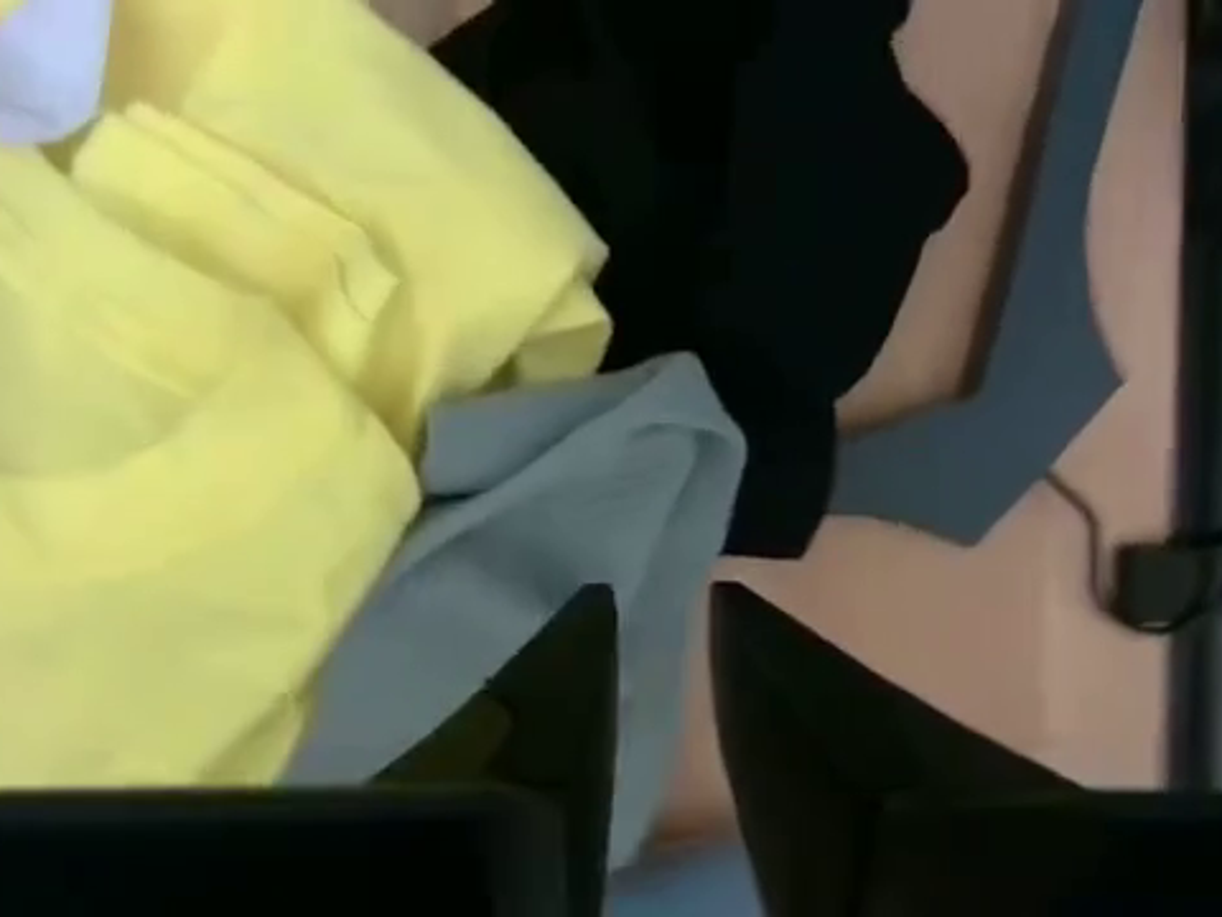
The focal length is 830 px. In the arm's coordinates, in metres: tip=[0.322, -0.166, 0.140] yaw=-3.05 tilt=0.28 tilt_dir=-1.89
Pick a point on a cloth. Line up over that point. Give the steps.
Cloth: at (576, 469)
Going straight down, the gripper lands at: (579, 511)
Offset right in the picture ≈ -0.001 m
Offset up in the picture ≈ 0.010 m
Picture right, in the arm's axes = (cos(yaw), sin(yaw)) = (cos(-3.05), sin(-3.05)) = (-0.996, -0.091)
Picture up, in the arm's axes = (-sin(yaw), cos(yaw)) = (0.091, -0.996)
Move = offset right × picture right + offset up × picture up = -0.001 × (-0.996, -0.091) + 0.010 × (0.091, -0.996) = (0.002, -0.010) m
Target = tip + move = (0.322, -0.166) + (0.002, -0.010) = (0.324, -0.176) m
Distance to move = √(0.002² + (-0.010)²) = 0.010 m
Lined up already (within 0.02 m)? 0.010 < 0.02, so yes
